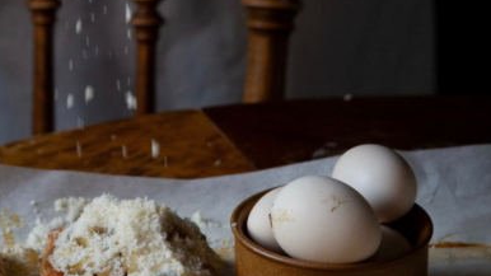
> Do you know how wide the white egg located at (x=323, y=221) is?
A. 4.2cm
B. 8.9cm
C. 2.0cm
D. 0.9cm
A. 4.2cm
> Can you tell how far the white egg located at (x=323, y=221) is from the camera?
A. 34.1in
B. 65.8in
A. 34.1in
